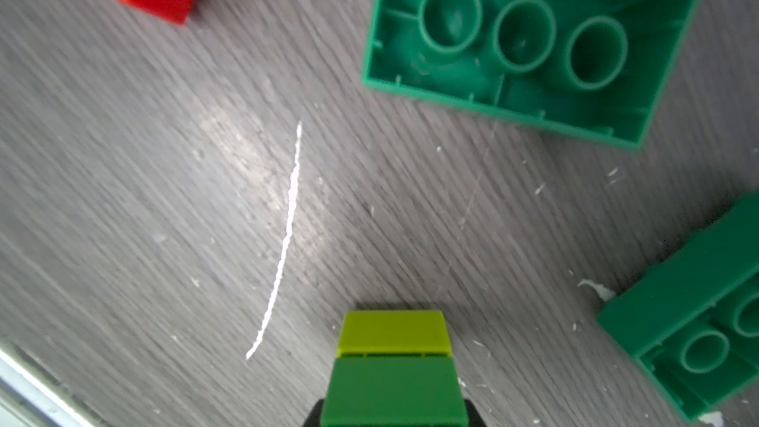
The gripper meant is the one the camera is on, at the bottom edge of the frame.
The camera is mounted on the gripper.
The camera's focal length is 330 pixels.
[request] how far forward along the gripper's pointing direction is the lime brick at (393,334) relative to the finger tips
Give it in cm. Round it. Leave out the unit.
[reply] 1
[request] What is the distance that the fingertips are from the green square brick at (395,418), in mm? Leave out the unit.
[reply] 26
